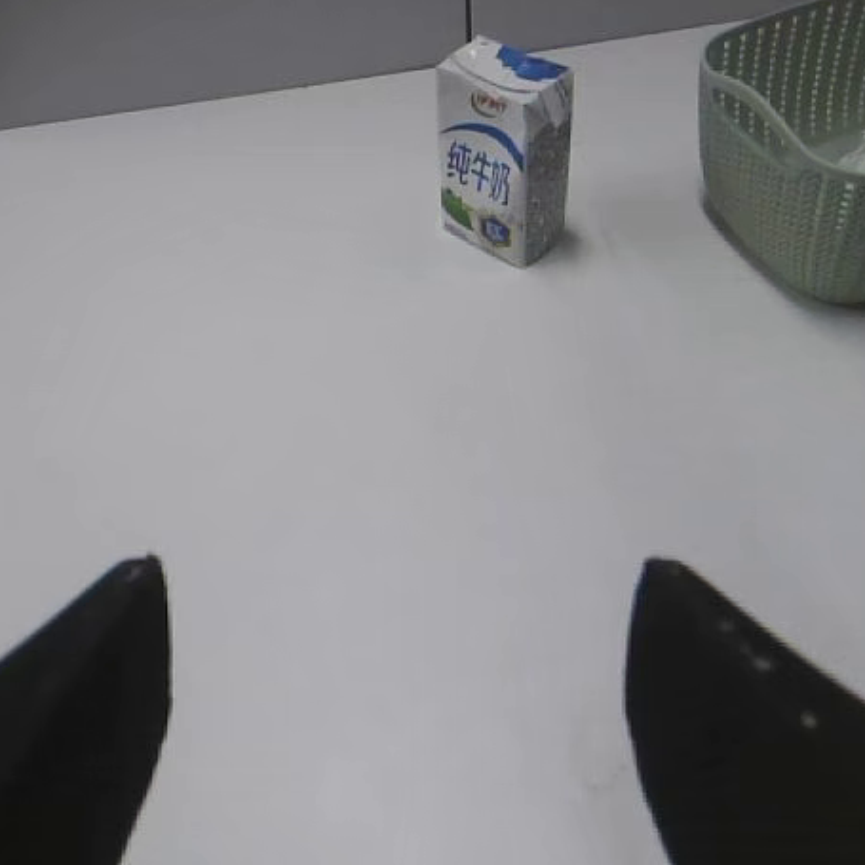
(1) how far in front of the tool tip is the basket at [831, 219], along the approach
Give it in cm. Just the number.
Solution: 31.2
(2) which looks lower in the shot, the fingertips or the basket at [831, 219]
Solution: the fingertips
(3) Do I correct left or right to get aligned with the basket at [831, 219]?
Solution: right
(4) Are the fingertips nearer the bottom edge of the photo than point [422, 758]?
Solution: no
